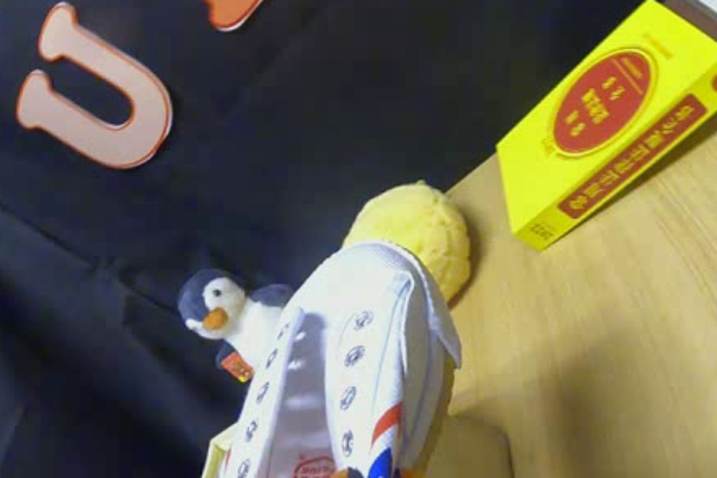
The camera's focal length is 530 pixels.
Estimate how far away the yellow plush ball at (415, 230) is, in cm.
57.3
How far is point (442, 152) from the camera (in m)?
0.79
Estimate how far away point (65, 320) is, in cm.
104.8
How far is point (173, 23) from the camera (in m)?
0.68
